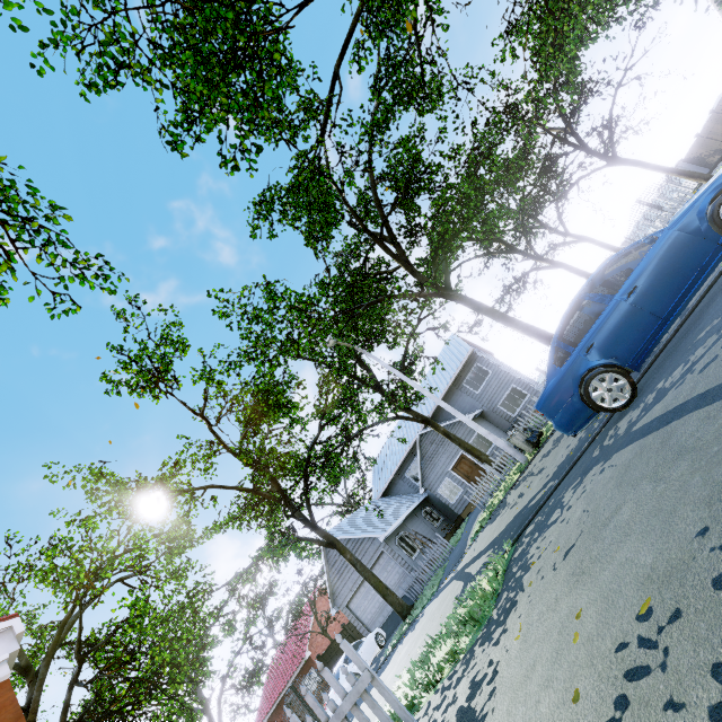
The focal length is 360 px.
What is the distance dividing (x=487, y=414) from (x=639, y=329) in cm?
2310

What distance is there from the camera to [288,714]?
3777 millimetres

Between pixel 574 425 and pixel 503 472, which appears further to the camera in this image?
pixel 503 472

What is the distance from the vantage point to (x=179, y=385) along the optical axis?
48.6 ft

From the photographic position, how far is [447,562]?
54.2 ft

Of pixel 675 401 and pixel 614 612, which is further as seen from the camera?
pixel 675 401

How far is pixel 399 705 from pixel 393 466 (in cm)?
2782

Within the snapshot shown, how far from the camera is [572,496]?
4559mm

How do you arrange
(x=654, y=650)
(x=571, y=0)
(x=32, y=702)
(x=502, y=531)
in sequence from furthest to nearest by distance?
(x=32, y=702)
(x=502, y=531)
(x=571, y=0)
(x=654, y=650)

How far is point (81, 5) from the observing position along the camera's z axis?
20.1 ft

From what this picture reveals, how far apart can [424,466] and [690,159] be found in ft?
111

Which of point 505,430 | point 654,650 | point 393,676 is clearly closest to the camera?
point 654,650

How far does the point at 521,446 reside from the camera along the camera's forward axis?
13555mm

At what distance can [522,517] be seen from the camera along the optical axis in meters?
7.45

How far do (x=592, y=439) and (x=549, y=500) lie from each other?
49.5 inches

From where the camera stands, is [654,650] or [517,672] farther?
[517,672]

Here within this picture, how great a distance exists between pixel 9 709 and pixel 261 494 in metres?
17.3

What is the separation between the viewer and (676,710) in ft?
3.98

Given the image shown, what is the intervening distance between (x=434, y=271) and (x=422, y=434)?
1503 cm

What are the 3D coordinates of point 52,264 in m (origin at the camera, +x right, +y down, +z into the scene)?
(-4.90, -1.53, 5.74)

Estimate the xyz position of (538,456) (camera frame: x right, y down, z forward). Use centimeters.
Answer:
(580, 311, 1178)

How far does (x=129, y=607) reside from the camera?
11102 mm

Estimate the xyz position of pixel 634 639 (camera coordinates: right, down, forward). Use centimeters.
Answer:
(127, 129, 167)
